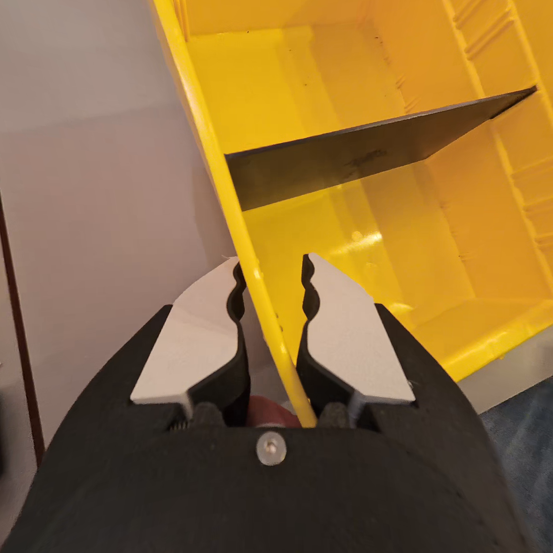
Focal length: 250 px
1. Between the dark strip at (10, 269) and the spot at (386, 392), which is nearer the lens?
The spot at (386, 392).
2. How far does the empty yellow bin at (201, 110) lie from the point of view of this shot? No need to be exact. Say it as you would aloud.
Ten centimetres.
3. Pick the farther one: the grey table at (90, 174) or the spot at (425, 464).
The grey table at (90, 174).
